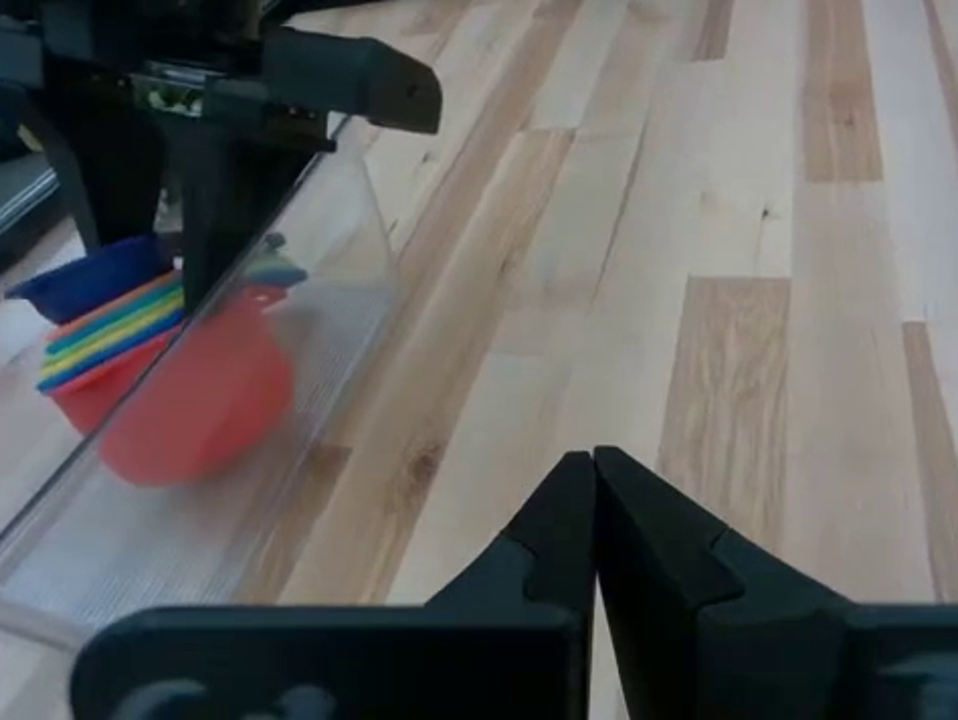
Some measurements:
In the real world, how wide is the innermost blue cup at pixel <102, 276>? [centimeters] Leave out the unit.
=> 1.6
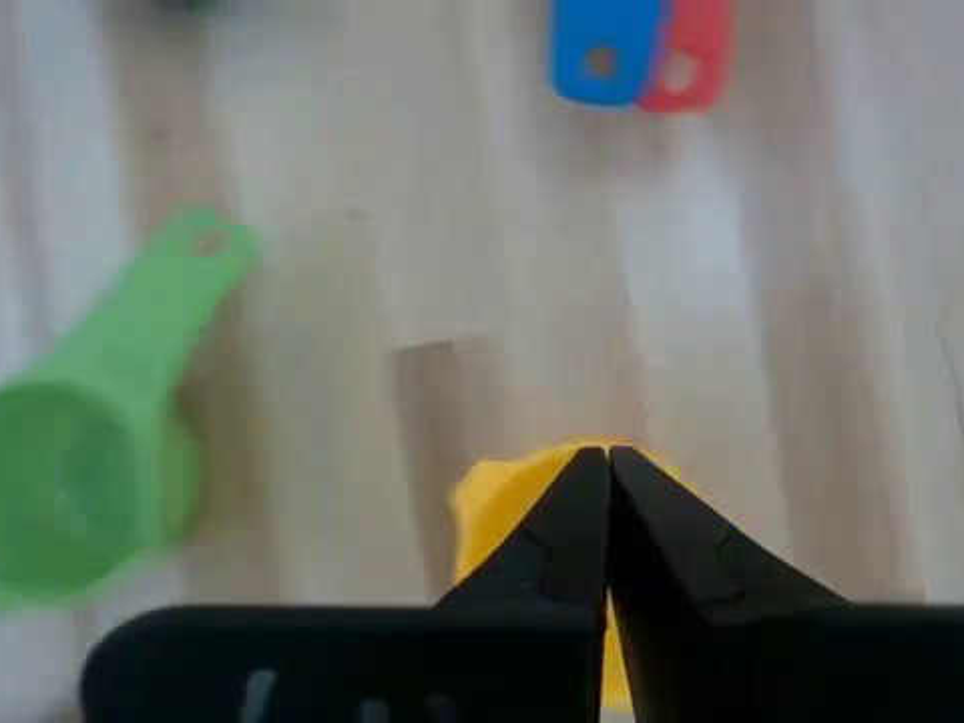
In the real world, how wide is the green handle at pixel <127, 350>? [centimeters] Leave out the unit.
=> 3.3
